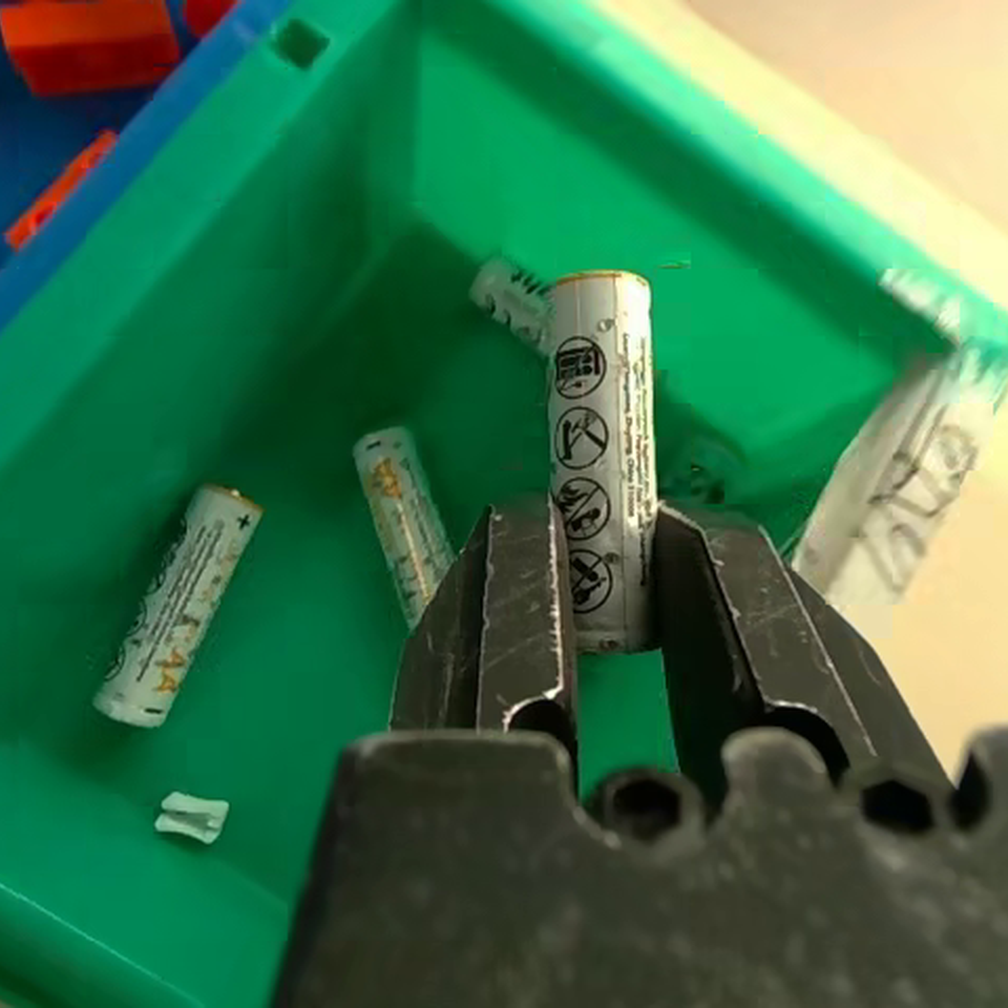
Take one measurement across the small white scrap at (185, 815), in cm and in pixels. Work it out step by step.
Actual size ≈ 1.3 cm
Opposite edges: (162, 809), (223, 825)
Size in pixels = √((223 − 162)² + (825 − 809)²) = 63 px
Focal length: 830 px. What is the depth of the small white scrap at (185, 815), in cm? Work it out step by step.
Depth = focal length × actual size ÷ size in pixels = 830 × 1.3 ÷ 63 = 17.1 cm
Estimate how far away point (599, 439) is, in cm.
10.7
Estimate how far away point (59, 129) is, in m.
0.196
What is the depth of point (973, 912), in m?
0.047
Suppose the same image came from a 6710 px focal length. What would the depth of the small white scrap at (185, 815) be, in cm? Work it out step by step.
Depth = focal length × actual size ÷ size in pixels = 6710 × 1.3 ÷ 63 = 138.5 cm
